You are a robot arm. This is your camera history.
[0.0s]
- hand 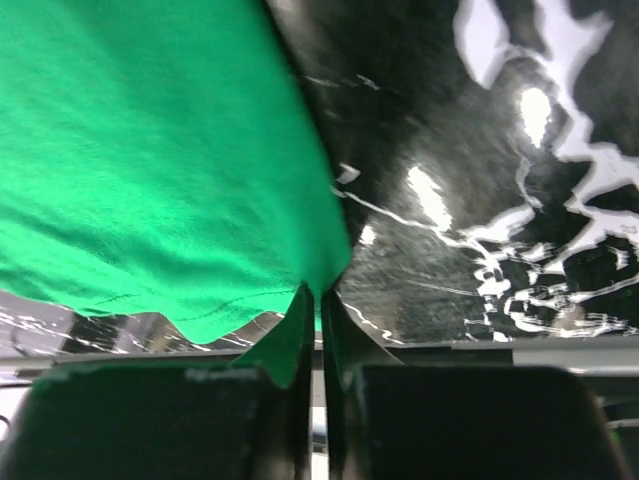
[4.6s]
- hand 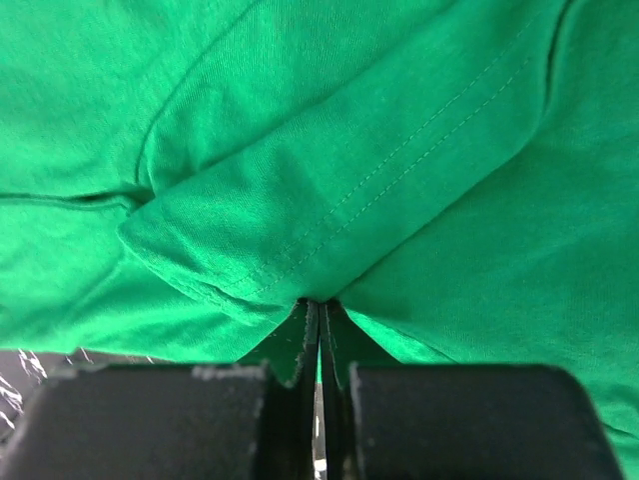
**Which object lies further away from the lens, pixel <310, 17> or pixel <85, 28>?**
Pixel <85, 28>, by depth.

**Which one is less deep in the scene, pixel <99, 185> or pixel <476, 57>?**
Pixel <476, 57>.

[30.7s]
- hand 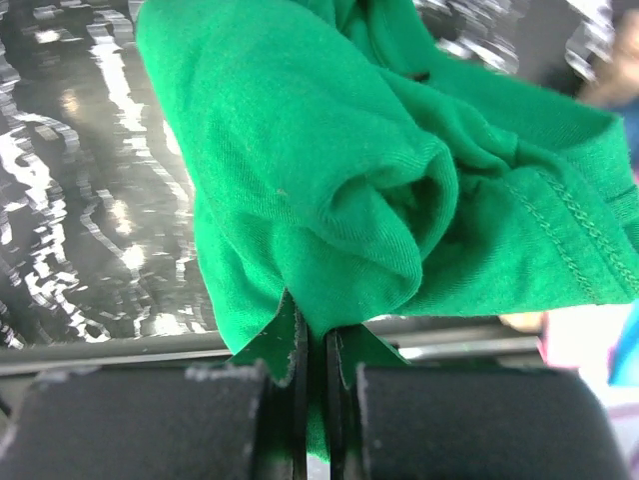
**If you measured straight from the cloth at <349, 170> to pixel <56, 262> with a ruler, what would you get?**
It comes to 34.3 cm.

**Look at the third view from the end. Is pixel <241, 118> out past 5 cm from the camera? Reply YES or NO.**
YES.

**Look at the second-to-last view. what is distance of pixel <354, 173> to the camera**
13.1 cm from the camera.

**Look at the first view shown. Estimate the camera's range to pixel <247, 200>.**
It's about 10.4 cm away.

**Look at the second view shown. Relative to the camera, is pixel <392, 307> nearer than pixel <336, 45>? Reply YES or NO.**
NO.

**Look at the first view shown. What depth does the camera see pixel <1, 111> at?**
I'd estimate 8.9 cm.

